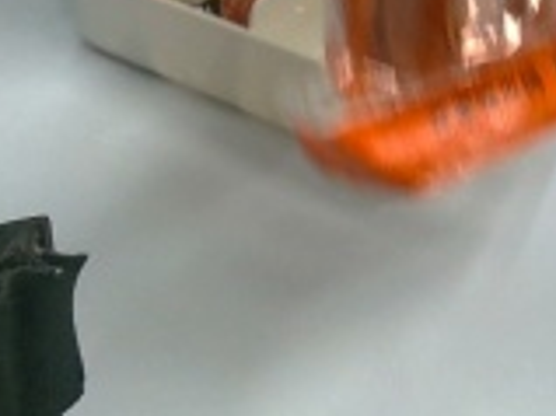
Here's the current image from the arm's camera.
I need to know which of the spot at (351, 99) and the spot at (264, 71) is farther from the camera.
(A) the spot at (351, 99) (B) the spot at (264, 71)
(B)
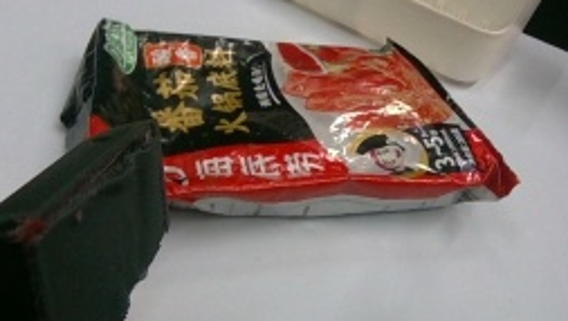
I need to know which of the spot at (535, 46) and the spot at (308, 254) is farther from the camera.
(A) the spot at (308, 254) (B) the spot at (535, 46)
(B)
